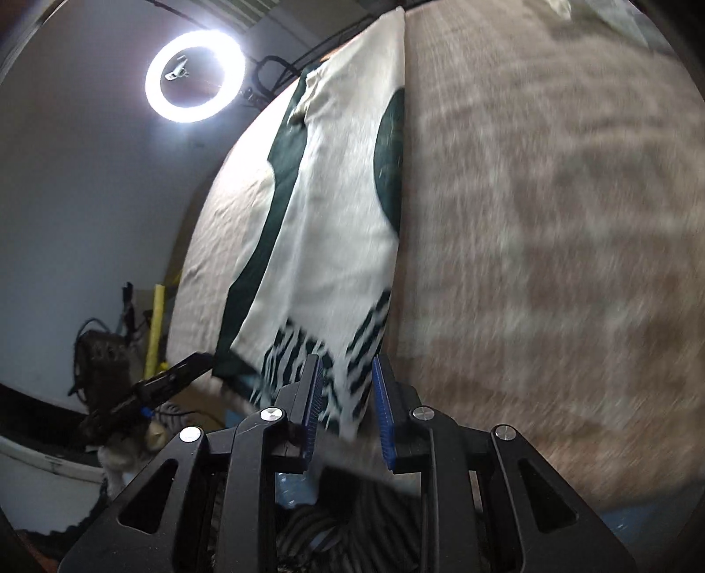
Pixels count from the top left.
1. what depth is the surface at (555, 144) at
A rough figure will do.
roughly 10 cm
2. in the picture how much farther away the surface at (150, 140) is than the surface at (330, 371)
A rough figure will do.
roughly 138 cm
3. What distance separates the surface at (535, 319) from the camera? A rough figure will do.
roughly 9 cm
